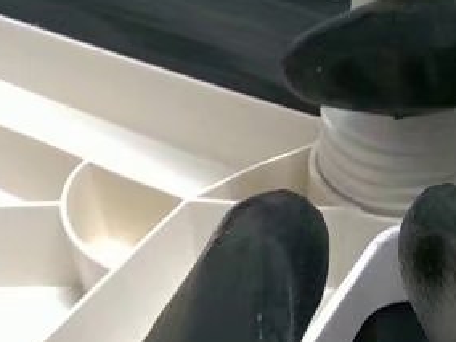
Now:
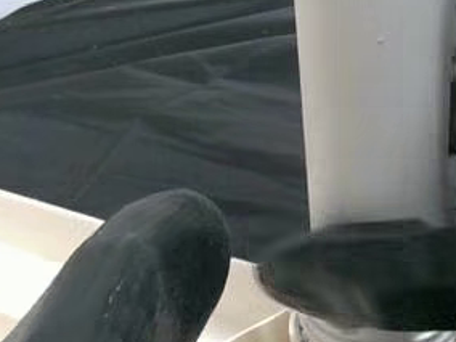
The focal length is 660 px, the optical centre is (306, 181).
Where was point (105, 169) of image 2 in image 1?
[96, 13]
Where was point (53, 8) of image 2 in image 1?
out of view
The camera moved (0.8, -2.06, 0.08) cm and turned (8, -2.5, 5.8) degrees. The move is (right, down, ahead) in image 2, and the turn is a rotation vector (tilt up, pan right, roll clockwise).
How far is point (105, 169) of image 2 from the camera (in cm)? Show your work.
Same point in image 1: (96, 13)
Lens distortion: small
Corrected for the turn = (96, 13) rotated by (-8, 2.5, -5.8) degrees = (121, 129)
Shift in y = 129 - 169 = -40 px
Pixels from centre = 129 - 181 = -52 px
Depth = (focal length * move down - pixels from centre * move ahead) / shift = (660 * (-2.06) - (-52) * 0.08) / (-40) = (-1359.6 - (-4.16)) / (-40) = -1355.44 / (-40) = 33.9 cm
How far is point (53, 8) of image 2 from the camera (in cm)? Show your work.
Same point in image 1: out of view, so can't triangulate
Depth by eye ~ 61.4 cm
